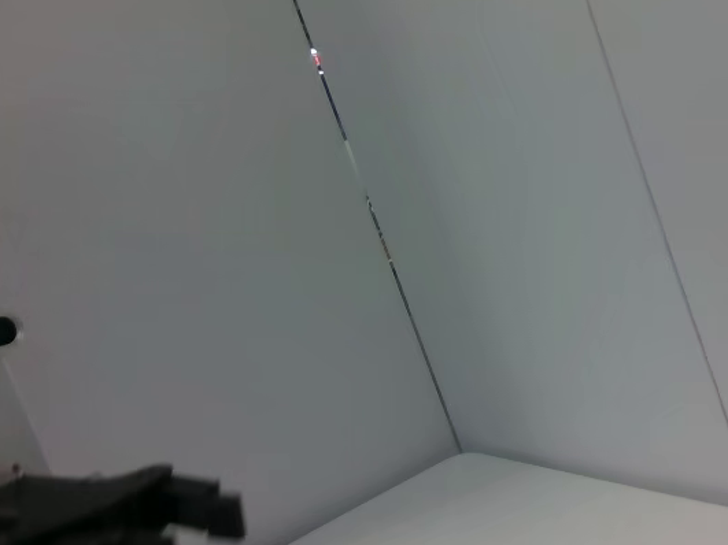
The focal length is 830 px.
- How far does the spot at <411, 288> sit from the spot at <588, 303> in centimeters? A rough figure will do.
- approx. 27 cm
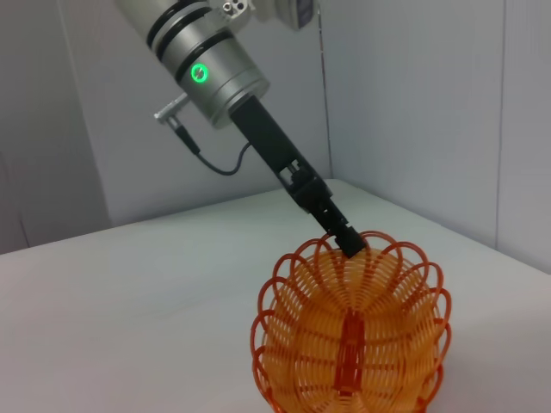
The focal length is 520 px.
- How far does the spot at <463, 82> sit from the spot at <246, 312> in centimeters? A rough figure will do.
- approx. 35 cm
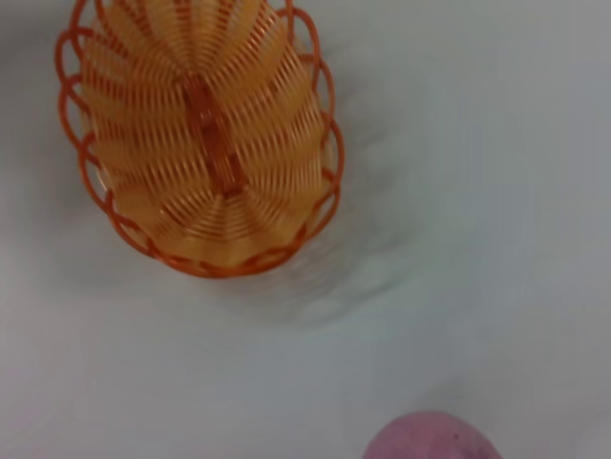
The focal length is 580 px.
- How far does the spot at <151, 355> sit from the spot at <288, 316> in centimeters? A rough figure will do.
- approx. 7 cm
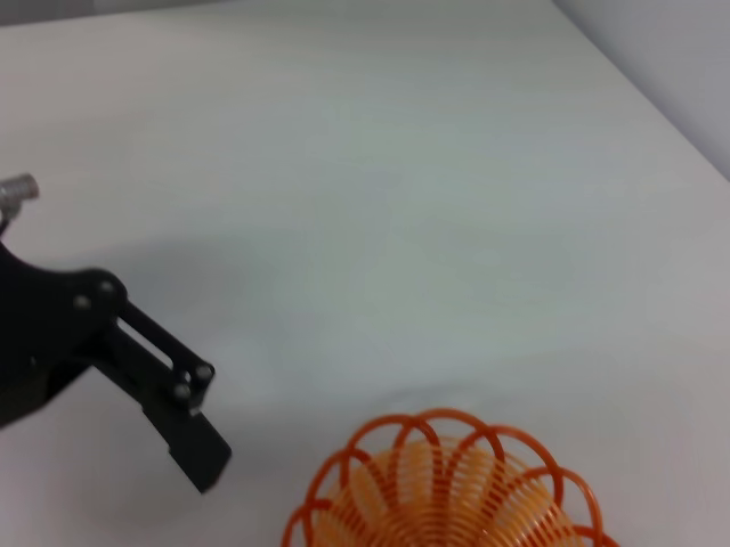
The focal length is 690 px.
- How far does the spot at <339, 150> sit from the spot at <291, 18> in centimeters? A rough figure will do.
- approx. 19 cm
